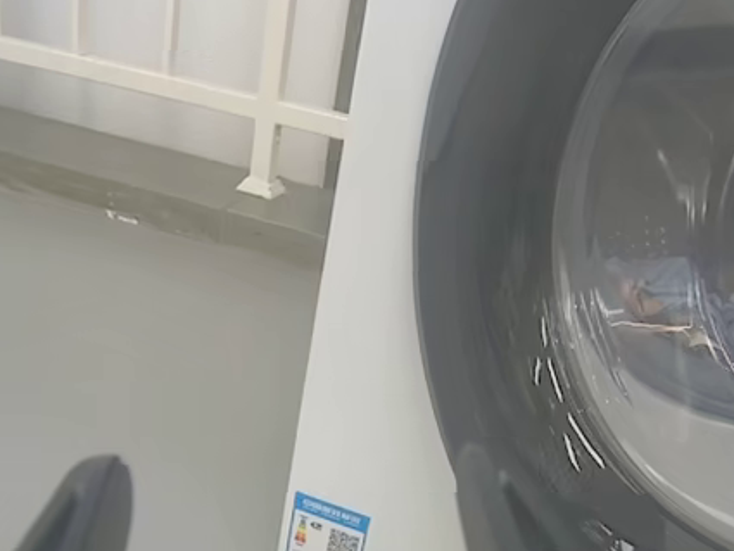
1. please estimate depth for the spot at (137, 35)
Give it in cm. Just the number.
149.7
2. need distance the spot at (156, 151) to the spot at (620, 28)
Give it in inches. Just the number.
49.8
